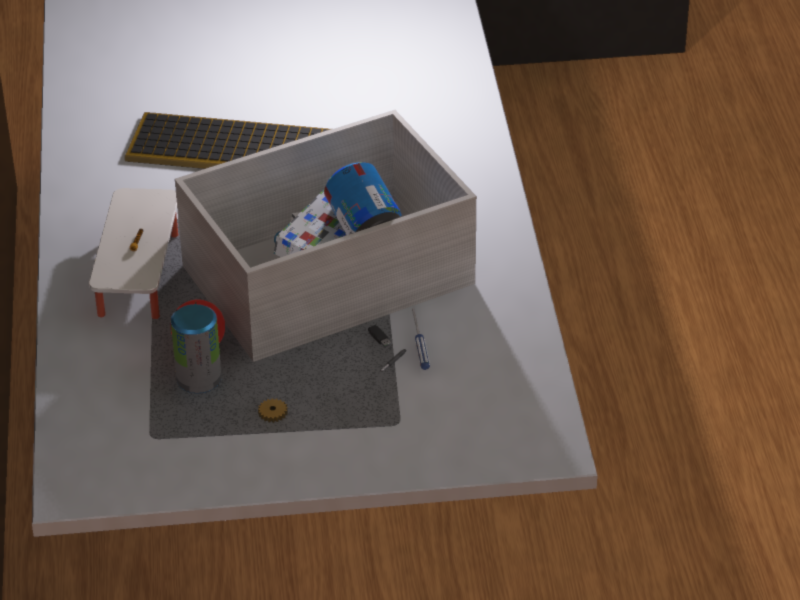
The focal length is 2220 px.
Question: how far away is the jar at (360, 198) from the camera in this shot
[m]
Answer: 3.29 metres

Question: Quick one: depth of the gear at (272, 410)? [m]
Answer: 3.21 metres

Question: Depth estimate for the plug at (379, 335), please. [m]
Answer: 3.33 metres

